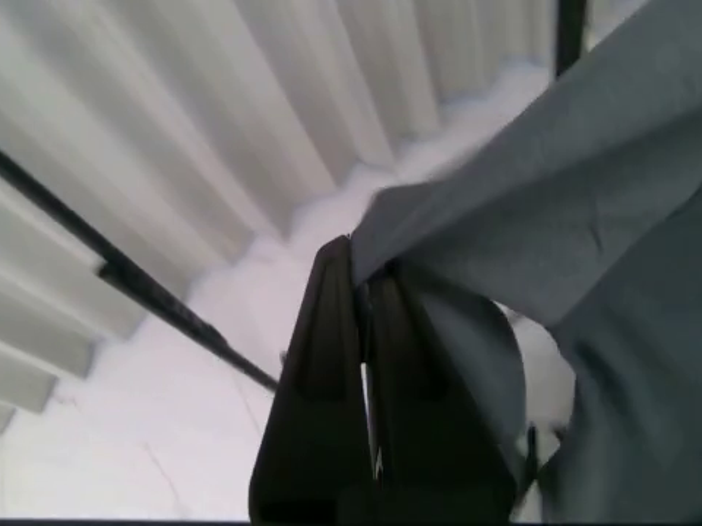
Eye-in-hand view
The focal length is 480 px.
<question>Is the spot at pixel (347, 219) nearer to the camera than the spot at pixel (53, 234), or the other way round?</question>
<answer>The spot at pixel (53, 234).</answer>
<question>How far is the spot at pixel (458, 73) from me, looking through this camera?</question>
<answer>1.50 m.</answer>
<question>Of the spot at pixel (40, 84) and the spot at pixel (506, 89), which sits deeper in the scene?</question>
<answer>The spot at pixel (506, 89).</answer>
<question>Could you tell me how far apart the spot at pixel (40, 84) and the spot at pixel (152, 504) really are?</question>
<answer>1.01 m.</answer>
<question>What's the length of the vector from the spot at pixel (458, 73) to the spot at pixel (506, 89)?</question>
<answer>0.17 m.</answer>
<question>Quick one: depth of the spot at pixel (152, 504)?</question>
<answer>1.15 m.</answer>
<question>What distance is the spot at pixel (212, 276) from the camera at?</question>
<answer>1.48 m.</answer>
